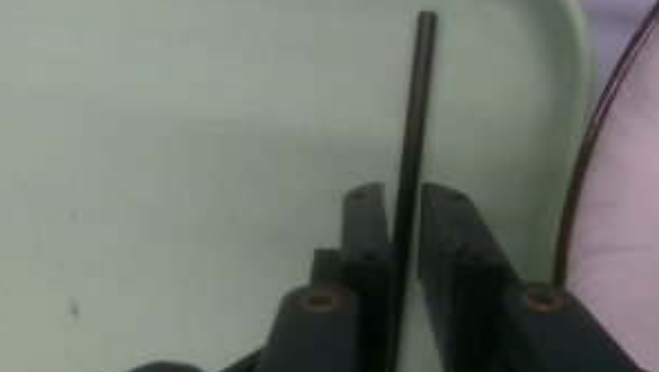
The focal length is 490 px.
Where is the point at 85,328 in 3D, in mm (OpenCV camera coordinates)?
(-71, 42, 144)

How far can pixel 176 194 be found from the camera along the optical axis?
0.132 metres

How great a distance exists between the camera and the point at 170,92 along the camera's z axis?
128mm

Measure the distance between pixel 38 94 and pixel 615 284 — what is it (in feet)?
0.507

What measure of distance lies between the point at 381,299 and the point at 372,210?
21 mm

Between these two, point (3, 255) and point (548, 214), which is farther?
point (3, 255)

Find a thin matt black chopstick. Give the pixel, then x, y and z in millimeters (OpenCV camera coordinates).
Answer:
(410,145), at (17, -8, 102)

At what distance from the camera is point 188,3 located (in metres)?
0.123

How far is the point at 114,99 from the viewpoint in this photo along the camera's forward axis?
0.131 metres

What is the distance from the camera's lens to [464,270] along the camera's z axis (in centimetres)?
7.0

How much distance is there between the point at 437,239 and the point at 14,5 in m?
0.128

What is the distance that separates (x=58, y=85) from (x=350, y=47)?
8.0 cm

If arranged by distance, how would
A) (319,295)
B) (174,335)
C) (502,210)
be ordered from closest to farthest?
(319,295)
(502,210)
(174,335)

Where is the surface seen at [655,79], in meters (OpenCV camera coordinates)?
(0.067, -0.022, 0.096)

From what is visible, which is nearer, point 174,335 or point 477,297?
point 477,297

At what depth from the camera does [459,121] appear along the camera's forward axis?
4.44 inches

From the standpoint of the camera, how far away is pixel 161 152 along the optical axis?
0.430 ft

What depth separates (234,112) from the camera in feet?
0.410
